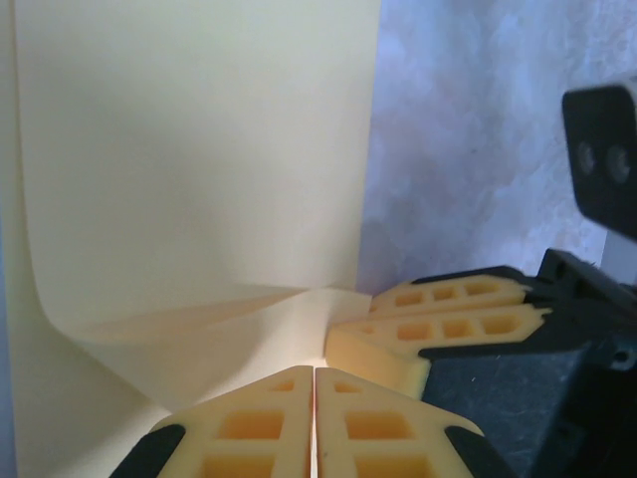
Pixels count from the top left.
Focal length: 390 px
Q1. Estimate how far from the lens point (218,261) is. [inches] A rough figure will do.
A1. 4 in

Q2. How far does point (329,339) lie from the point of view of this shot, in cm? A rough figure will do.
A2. 13 cm

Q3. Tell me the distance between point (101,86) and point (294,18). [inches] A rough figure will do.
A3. 2 in

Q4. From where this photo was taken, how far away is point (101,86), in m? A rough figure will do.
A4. 0.08 m

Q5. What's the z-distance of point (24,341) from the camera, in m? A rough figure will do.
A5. 0.07 m

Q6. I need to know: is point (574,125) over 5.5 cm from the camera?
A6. Yes

